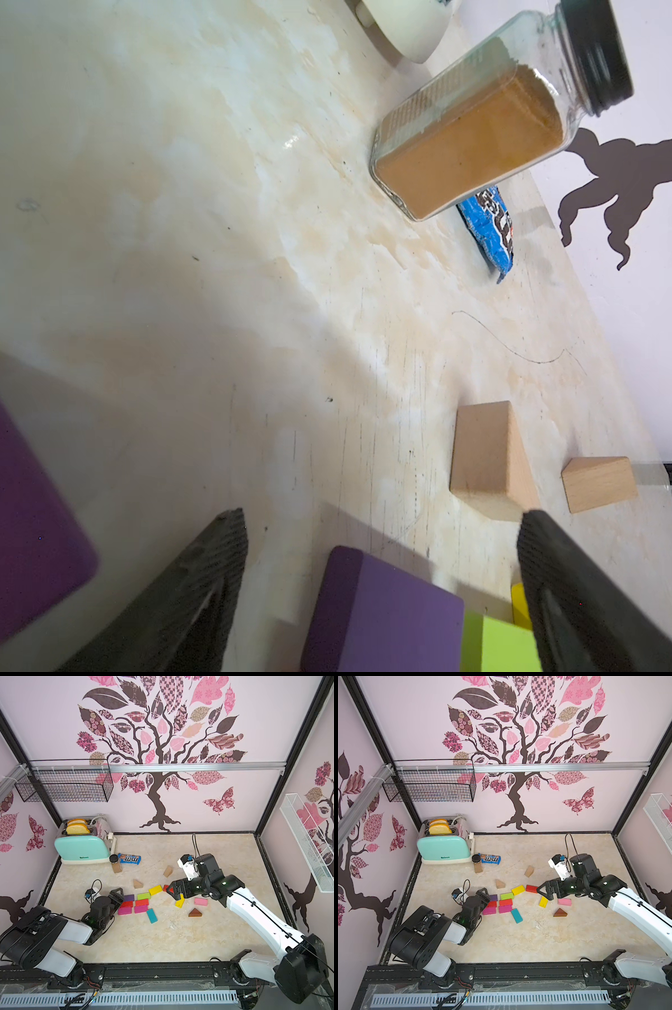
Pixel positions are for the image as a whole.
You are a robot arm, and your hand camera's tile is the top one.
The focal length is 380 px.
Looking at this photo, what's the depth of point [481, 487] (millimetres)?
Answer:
164 mm
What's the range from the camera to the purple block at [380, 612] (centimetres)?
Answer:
11.6 cm
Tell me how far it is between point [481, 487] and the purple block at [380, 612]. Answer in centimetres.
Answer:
7.2 cm
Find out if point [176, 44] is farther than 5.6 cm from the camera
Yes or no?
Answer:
yes
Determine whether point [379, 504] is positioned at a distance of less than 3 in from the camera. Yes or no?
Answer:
no
